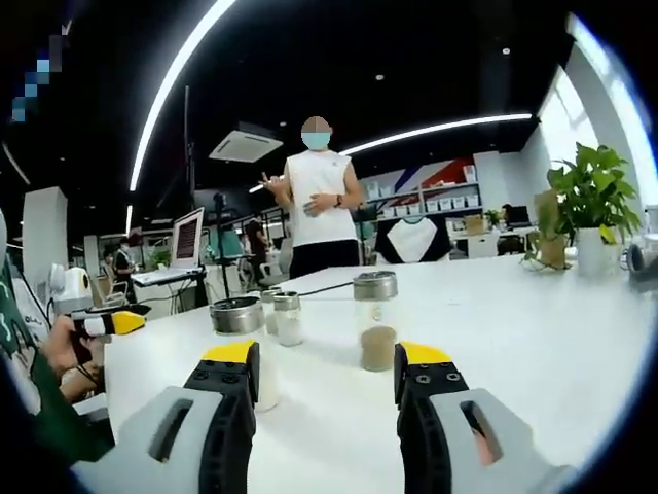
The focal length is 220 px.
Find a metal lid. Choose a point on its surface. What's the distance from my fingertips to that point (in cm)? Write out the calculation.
Where the fingertips would meet: pixel (345, 335), depth ~ 12.8 cm
Metal lid: pixel (377, 285), depth ~ 23.5 cm
Ahead = object depth - fingertip depth = 23.5 - 12.8 = 10.7 cm
Right of the fingertips ~ 4.5 cm
Down from the fingertips ~ -1.2 cm
Total distance = sqrt(ahead**2 + right**2 + down**2) = sqrt(10.7**2 + 4.5**2 + (-1.2)**2) = 11.7 cm
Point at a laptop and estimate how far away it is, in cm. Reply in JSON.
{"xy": [186, 239], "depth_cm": 80.6}
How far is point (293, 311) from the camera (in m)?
0.347
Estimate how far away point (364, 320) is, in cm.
24.7
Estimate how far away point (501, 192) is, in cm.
336.2
